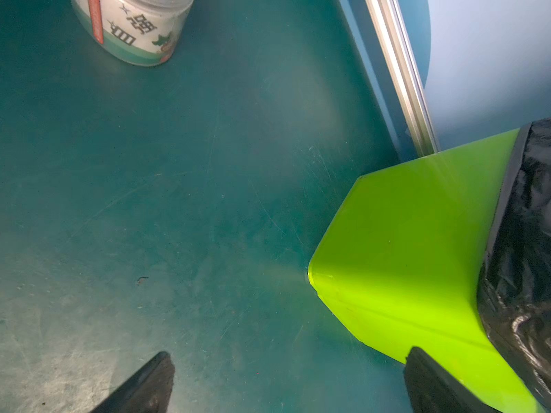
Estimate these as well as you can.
Depth to the table at pixel (140,179), please.
=> 9.1 inches
Which sits further from the lens, the jar at pixel (132,32) or the surface at (295,16)?
=> The surface at (295,16)
The surface at (126,66) or the surface at (336,308), farther from camera?
=> The surface at (336,308)
Identify the one closer to the camera: the surface at (245,133) or the surface at (341,82).
=> The surface at (245,133)
Depth of the surface at (202,134) from the viewer?
=> 10.6 inches
Tell me how far into the scene the surface at (469,81) sits, measured from the camera.
=> 14.4 inches
How far are the jar at pixel (132,32) and the surface at (336,308) from each other?
=> 14.4 inches
